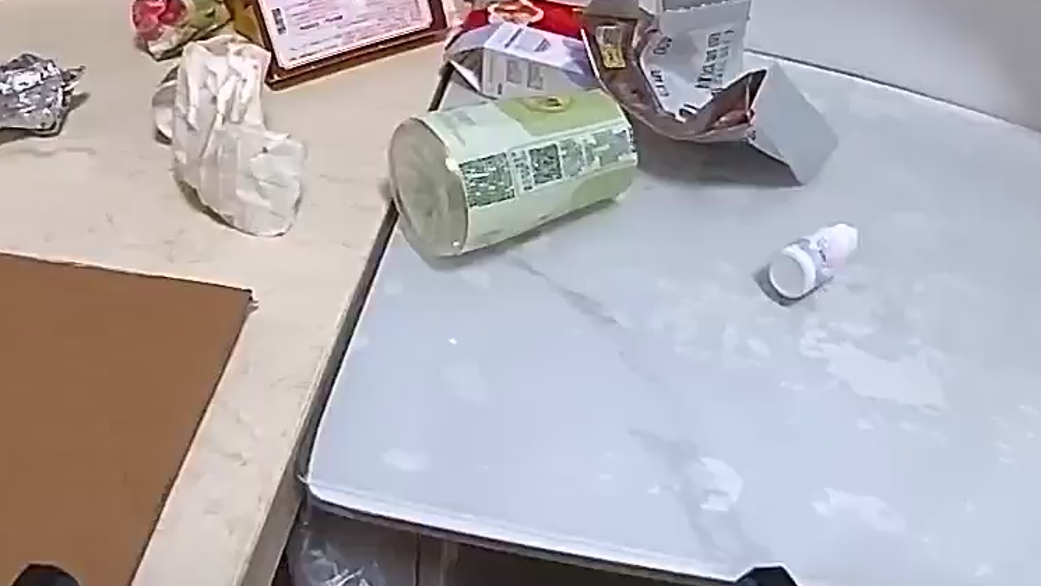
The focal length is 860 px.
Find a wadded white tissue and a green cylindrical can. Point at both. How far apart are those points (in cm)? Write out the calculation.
Wadded white tissue: pixel (235, 136), depth ≈ 38.3 cm
Green cylindrical can: pixel (514, 171), depth ≈ 36.0 cm
Gap across the image ≈ 12.6 cm
Depth gap = 38.3 - 36.0 = 2.3 cm
Straight-line distance = √(gap across the image² + depth gap²) = √(12.6² + 2.3²) = 12.8 cm
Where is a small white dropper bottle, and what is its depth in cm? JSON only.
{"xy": [812, 262], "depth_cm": 35.9}
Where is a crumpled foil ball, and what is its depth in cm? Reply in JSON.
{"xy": [18, 98], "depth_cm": 44.7}
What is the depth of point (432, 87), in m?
0.492
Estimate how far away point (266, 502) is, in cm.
31.2
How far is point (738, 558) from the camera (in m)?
0.296
